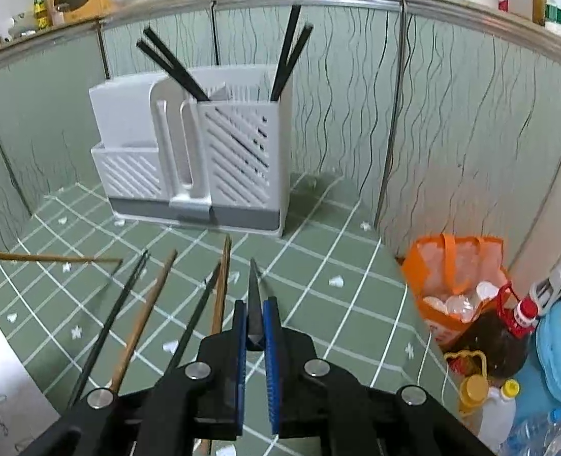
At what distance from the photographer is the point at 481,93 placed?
513 millimetres

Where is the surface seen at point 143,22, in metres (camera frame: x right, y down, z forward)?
(-0.380, -0.603, 0.699)

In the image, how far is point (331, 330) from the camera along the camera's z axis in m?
0.278

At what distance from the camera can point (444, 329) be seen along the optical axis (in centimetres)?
52.2

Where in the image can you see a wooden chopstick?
[36,257]

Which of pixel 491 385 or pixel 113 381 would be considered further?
pixel 491 385

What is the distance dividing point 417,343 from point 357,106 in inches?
22.04

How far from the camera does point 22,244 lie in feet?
1.153

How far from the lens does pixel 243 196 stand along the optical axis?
0.345 metres

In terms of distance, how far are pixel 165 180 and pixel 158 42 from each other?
167mm

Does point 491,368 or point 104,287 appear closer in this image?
point 104,287

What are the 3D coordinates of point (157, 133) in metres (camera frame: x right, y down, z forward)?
(-0.130, -0.103, 0.307)

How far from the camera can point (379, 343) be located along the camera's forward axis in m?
0.263

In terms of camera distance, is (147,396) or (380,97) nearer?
(147,396)

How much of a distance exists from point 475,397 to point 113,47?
123.6 cm

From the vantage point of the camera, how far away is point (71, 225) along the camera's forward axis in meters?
0.389

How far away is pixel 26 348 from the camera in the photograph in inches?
9.24

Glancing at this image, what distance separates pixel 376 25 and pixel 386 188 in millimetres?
392
